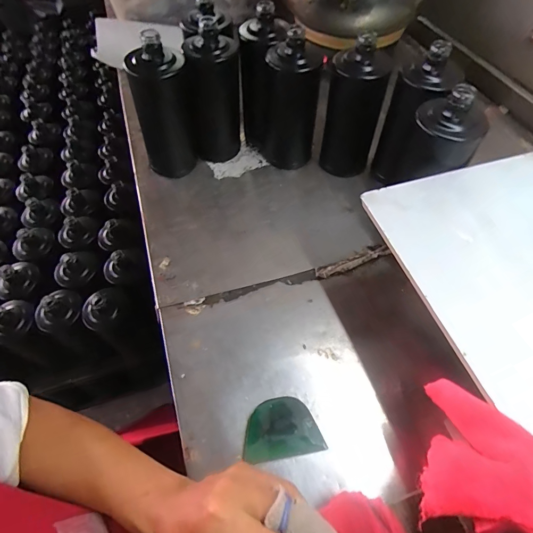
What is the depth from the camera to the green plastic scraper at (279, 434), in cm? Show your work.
Edge pixels: (242, 446), (327, 446)
True span parallel to the image plane ≈ 8.7 cm
Apparent span = 327 - 242 = 85 px
Focal length ≈ 350 px
Distance = focal length · true span / apparent span = 350 · 8.7 / 85 = 35.8 cm
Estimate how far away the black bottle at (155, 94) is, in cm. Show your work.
Edge pixels: (146, 28), (185, 176)
True span parallel to the image plane ≈ 22.3 cm
Apparent span = √((185 - 146)² + (176 - 28)²) = 153 px
Distance = focal length · true span / apparent span = 350 · 22.3 / 153 = 51.0 cm
